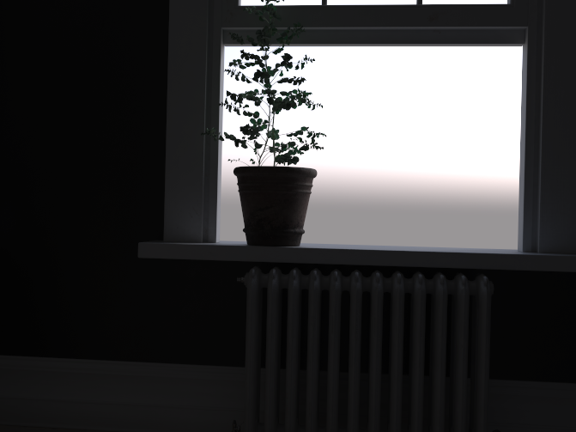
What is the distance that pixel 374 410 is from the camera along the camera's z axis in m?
3.15

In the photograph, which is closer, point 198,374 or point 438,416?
point 438,416

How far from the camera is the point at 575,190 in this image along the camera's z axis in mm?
3326

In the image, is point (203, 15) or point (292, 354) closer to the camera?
point (292, 354)

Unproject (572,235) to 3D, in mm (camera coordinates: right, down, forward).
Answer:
(1224, 85, 3328)

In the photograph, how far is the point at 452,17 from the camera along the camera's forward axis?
3395 millimetres

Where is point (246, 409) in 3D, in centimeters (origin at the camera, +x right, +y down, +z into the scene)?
(-17, 81, 320)

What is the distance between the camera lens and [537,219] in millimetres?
3367

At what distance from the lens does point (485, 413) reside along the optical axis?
3.12 metres

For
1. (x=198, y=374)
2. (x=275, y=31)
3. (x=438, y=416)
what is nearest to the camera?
(x=438, y=416)

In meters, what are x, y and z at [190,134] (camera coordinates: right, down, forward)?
(-0.44, -0.37, 3.46)

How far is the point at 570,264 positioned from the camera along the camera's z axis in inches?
125

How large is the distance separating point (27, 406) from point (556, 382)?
97.4 inches

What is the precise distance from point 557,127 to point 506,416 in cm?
131

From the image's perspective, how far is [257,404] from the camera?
130 inches

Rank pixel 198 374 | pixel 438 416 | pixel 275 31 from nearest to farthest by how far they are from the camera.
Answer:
pixel 438 416 → pixel 275 31 → pixel 198 374

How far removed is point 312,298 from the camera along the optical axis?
317 cm

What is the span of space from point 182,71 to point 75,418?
1719 millimetres

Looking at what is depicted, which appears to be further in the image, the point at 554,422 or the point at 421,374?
the point at 554,422

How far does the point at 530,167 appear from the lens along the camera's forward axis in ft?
11.1

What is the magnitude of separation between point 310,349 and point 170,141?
3.72ft

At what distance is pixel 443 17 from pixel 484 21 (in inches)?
7.1

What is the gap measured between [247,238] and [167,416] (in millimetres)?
955
